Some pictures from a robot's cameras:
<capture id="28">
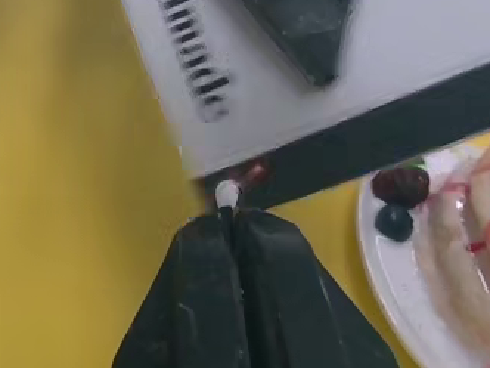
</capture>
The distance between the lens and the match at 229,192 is 4.3 inches.
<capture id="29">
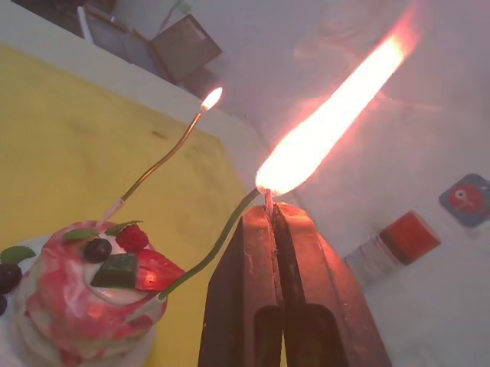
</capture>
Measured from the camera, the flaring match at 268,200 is 3.7 inches away.
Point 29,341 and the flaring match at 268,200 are 6.2 inches apart.
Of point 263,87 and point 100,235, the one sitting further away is point 263,87.
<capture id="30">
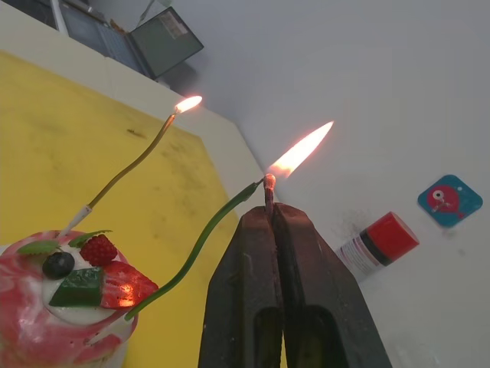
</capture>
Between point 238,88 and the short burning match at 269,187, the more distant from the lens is point 238,88.
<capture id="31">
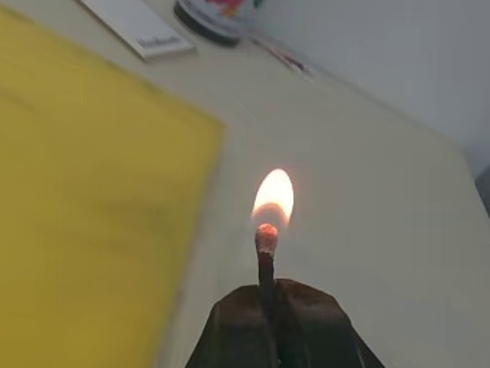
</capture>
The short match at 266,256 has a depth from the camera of 4.1 inches.
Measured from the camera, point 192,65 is 16.0 inches away.
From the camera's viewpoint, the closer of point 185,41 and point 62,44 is point 62,44.
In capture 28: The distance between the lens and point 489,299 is 7.7 inches.
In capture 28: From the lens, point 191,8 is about 4.5 inches away.
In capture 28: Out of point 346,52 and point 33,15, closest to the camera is point 346,52.
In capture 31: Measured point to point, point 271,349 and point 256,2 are 15.9 inches apart.
